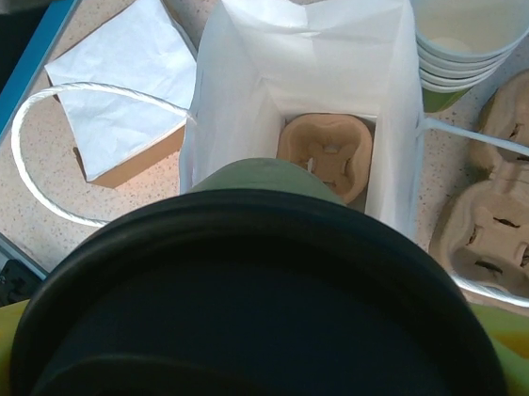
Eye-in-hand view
Suppose a person claims the brown cardboard carrier is farther from the lens than the takeout coffee. Is that person right or wrong?
=> right
If they were matching objects, which would take up fewer pixels in this wrist-camera shot, the brown cardboard carrier or the takeout coffee?
=> the brown cardboard carrier
In the camera image, with column numbers increasing rightward, does the brown cardboard carrier have a larger or smaller column number than the gripper?
=> larger
